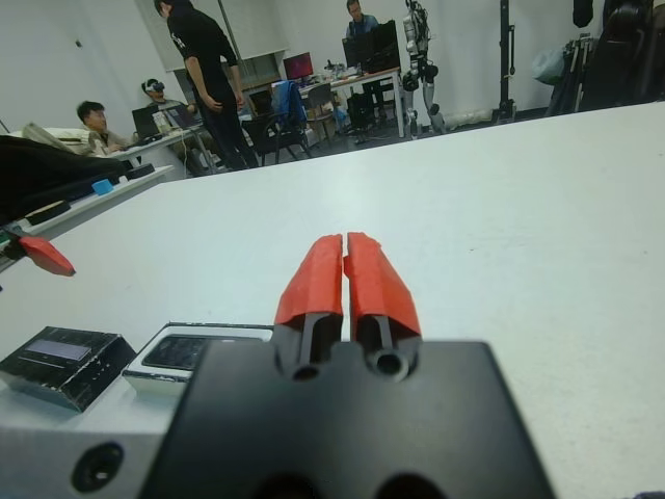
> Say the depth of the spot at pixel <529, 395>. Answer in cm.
around 15.1cm
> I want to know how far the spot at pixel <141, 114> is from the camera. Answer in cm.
around 280.0cm
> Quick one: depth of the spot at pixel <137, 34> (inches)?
around 117.8in
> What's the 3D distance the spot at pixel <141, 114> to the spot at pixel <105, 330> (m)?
around 3.305m
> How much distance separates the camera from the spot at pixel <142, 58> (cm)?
around 305.7cm
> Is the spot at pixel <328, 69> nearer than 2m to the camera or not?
no
